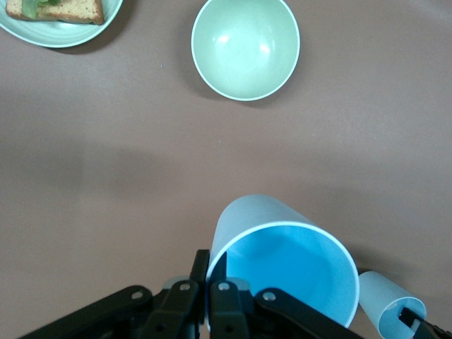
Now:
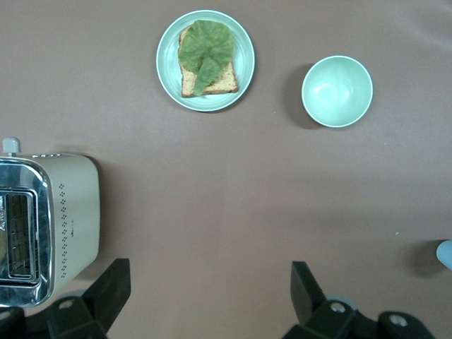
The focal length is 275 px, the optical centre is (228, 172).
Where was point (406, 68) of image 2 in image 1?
[358, 28]
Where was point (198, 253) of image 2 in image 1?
[42, 252]
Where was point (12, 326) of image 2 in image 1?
on the gripper
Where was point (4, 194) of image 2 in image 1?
out of view
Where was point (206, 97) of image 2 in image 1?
[58, 26]
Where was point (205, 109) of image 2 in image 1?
[48, 43]
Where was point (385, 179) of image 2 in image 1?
[306, 183]
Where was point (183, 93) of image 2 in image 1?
[8, 10]
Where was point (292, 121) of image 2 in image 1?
[186, 83]
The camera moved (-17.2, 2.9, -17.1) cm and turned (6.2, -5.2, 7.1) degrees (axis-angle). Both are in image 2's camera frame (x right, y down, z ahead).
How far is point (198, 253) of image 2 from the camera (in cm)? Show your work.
In image 1: (42, 252)
Lens distortion: small
Without the rotation = (42, 252) rotated by (-6.2, 5.2, -7.1) degrees = (82, 301)
Disparity in x = 82 - 198 = -116 px
Pixels from centre = 82 - 228 = -146 px
Depth = (focal length × move right - pixels from centre × move ahead) / disparity = (275 × (-17.2) - (-146) × (-17.1)) / (-116) = (-4730 - 2496.6) / (-116) = -7226.6 / (-116) = 62.3 cm
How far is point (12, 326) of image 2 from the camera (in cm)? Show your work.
In image 1: it moves with the camera, so can't triangulate
Depth ≈ 9.4 cm
